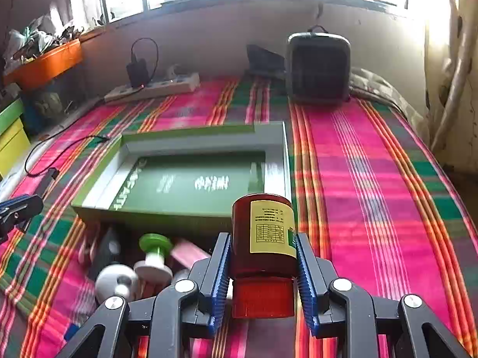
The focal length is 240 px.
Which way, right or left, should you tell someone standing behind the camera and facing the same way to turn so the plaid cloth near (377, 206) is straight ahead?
right
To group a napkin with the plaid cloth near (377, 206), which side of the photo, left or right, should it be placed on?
right
